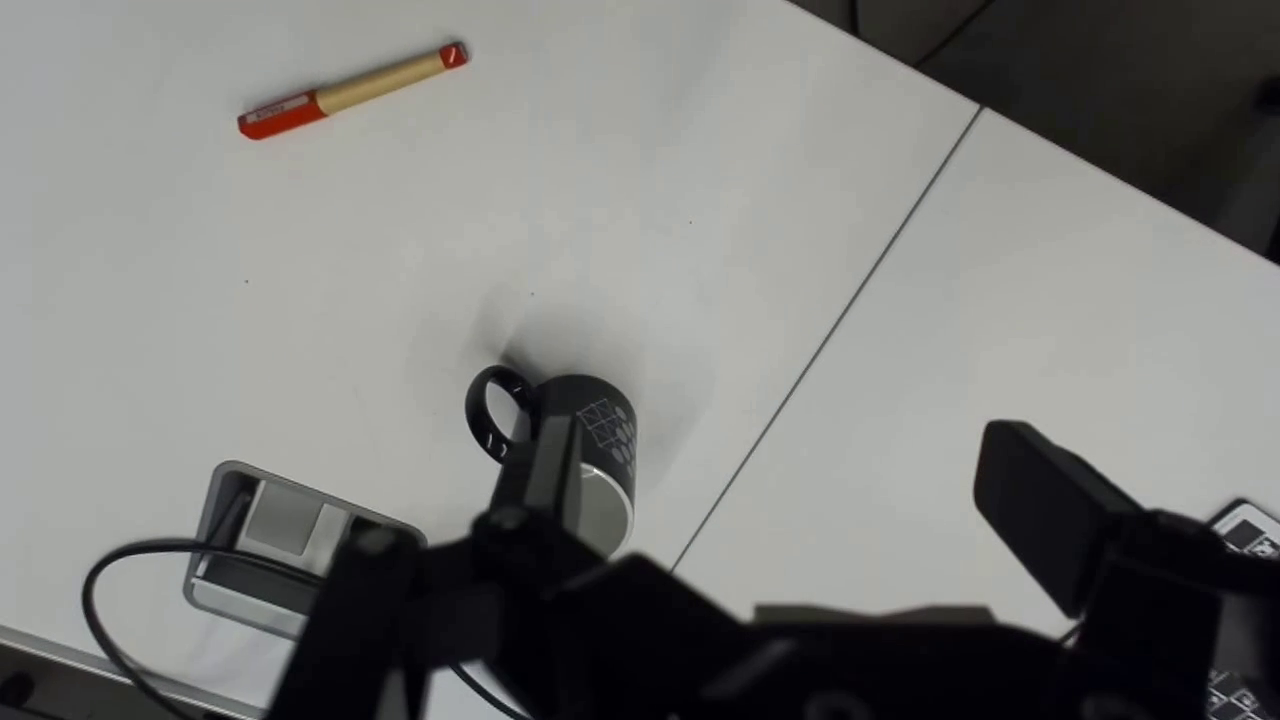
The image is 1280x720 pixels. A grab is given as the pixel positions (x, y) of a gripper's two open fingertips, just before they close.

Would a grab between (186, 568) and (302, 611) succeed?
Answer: Yes

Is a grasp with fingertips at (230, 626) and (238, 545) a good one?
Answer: Yes

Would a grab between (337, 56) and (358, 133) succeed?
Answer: Yes

